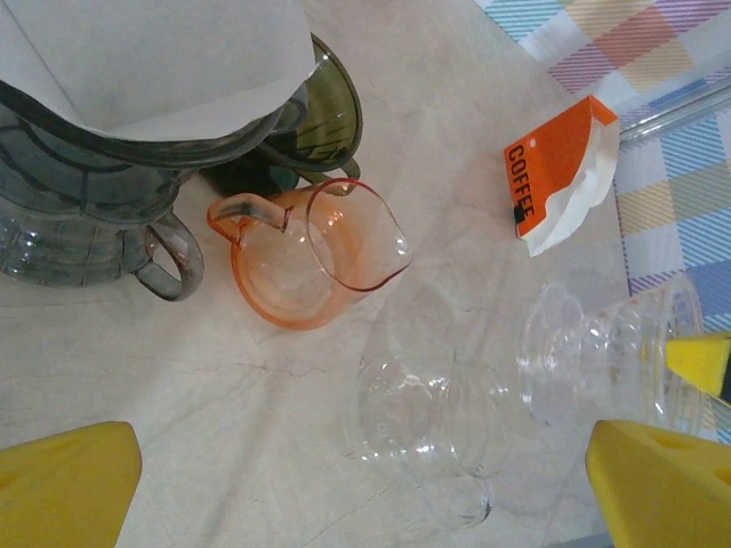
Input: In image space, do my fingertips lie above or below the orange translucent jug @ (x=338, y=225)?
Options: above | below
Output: below
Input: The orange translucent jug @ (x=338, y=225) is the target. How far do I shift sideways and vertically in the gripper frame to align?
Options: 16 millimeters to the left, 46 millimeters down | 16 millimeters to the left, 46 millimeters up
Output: 16 millimeters to the left, 46 millimeters down
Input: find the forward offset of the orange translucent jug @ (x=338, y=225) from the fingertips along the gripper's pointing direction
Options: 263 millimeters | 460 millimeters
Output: 263 millimeters
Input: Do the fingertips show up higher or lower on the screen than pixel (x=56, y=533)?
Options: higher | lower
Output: higher
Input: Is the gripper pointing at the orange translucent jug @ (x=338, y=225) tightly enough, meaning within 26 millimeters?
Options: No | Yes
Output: No
